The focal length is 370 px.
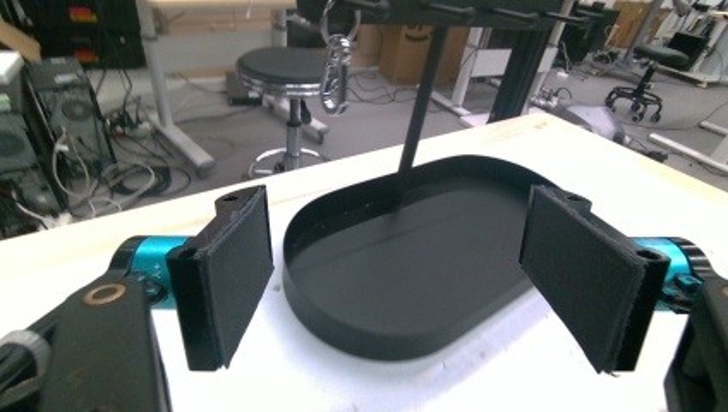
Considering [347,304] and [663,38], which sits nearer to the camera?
[347,304]

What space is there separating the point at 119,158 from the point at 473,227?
5.097 feet

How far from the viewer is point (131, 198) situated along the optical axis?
4.223 ft

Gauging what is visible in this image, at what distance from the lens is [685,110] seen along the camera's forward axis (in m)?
2.855

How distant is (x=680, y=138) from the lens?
2.377 metres

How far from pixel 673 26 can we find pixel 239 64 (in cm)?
473.0

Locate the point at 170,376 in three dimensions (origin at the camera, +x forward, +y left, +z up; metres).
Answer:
(0.215, 0.112, -0.099)

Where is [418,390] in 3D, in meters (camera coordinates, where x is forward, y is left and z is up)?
(0.226, -0.033, -0.112)

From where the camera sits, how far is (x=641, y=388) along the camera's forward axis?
9.60 inches

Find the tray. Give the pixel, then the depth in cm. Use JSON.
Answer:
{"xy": [412, 265], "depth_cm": 31.0}

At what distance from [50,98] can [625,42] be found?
15.265ft

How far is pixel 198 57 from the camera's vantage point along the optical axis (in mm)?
1547

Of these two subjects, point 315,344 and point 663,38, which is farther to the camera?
point 663,38

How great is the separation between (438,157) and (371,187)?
6.58 inches

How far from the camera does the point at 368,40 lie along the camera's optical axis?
103.81 inches

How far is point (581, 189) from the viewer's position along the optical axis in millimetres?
446

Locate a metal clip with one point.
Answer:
(335, 72)

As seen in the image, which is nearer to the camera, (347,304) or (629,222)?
(347,304)

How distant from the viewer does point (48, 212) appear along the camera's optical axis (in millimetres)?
1153
